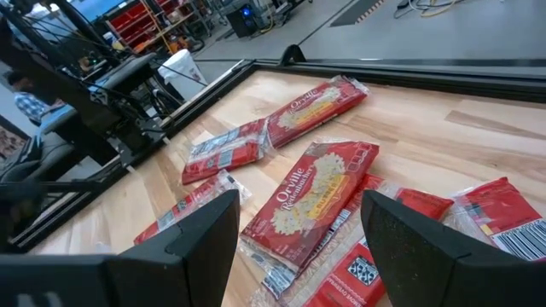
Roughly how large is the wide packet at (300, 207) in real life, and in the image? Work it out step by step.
True size ~ 16.2 cm
Edge pixels: (270, 253), (345, 141)
Apparent size = sqrt((345 - 270)**2 + (253 - 141)**2) = 135 px
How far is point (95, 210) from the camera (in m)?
0.62
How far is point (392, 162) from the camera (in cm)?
31.8
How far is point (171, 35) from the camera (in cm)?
517.8
